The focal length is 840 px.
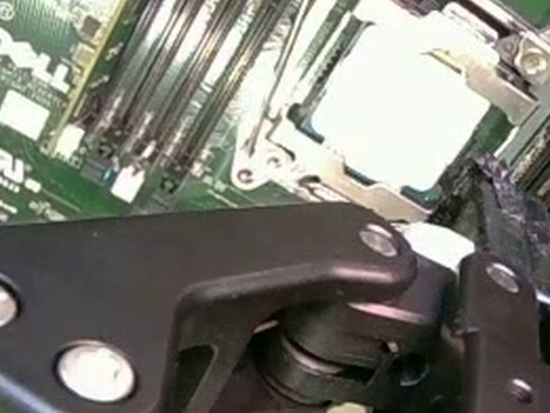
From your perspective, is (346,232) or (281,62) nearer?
(346,232)

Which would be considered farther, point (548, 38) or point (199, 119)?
point (199, 119)

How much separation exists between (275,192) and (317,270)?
6.78 inches

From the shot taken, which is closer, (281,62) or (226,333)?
(226,333)

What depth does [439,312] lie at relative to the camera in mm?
116

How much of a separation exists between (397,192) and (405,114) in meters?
0.027

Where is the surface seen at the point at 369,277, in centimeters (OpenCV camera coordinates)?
(1.2, 0.9, 10.9)

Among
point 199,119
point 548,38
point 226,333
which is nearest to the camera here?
point 226,333

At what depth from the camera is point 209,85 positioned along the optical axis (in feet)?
0.857

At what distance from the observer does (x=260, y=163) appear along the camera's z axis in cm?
26.8

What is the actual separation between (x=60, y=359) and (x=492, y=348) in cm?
5.2

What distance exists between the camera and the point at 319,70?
0.826 feet

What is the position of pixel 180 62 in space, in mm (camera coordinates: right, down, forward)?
(-27, -42, 258)

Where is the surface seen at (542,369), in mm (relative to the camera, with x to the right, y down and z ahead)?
(34, 21, 101)

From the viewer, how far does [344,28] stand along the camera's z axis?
24.3cm

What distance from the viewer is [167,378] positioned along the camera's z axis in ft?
0.260

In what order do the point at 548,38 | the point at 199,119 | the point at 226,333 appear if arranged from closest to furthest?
the point at 226,333 → the point at 548,38 → the point at 199,119

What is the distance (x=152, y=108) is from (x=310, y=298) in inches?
6.66

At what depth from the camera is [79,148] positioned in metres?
0.261

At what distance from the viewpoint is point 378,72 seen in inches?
9.57

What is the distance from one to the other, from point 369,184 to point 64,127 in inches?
3.53

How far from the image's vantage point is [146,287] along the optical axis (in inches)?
3.50

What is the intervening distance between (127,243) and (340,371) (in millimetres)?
37
